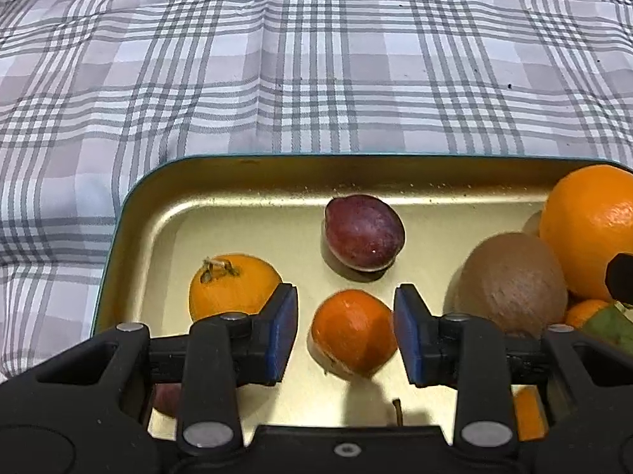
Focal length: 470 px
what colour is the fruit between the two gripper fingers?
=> It is orange.
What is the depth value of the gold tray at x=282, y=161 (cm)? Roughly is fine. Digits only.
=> 25
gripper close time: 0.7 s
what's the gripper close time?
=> 0.7 s
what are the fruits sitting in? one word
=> Tray
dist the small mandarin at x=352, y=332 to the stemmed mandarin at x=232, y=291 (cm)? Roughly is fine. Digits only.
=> 5
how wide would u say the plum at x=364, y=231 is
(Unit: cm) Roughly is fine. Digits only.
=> 4
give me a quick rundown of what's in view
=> A gold tray holds several fruits, including orange citrus, a dark plum-like fruit and a round brown one. A grey and white checked cloth lies behind it. Black gripper fingers with blue pads reach in from the bottom of the view.
